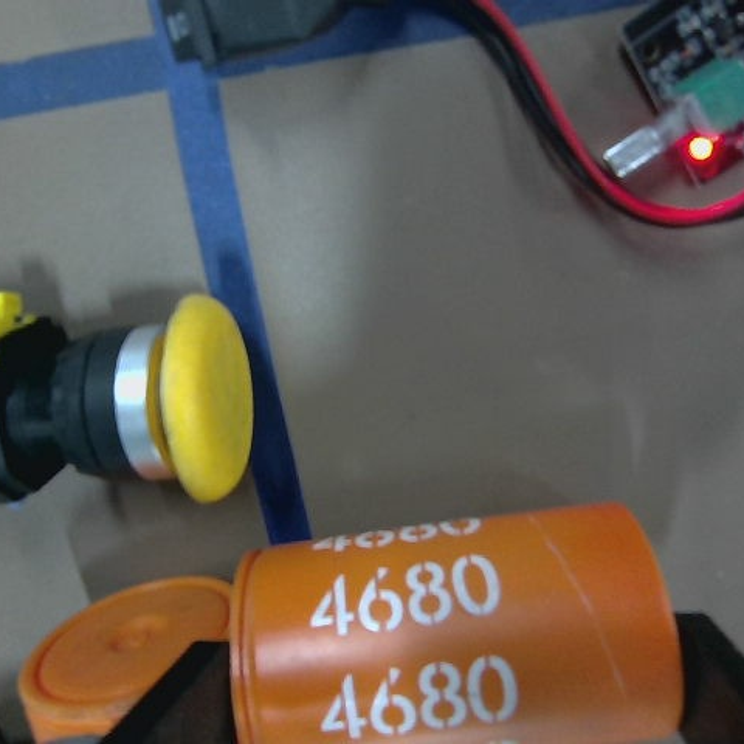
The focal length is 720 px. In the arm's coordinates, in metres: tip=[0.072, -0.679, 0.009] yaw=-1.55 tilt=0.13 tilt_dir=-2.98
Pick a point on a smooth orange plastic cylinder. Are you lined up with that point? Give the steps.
Smooth orange plastic cylinder: at (521, 628)
Going straight down, the gripper lands at: (432, 596)
Gap right in the image ≈ 0.011 m
Gap up in the image ≈ 0.026 m (as if seen from straight overhead; perspective puts the point's pixel below the landing spot)
Image right, in the arm's axes = (cos(yaw), sin(yaw)) = (cos(-1.55), sin(-1.55)) = (0.021, -1.000)
Image up, in the arm's axes = (-sin(yaw), cos(yaw)) = (1.000, 0.021)
Move = gap right × image right + gap up × image up = 0.011 × (0.021, -1.000) + 0.026 × (1.000, 0.021) = (0.026, -0.010) m
New position = tip + move = (0.072, -0.679) + (0.026, -0.010) = (0.098, -0.689) m
Length of the move = √(0.026² + (-0.010)²) = 0.028 m
Lined up (within 0.02 m)? 0.028 ≥ 0.02, so no
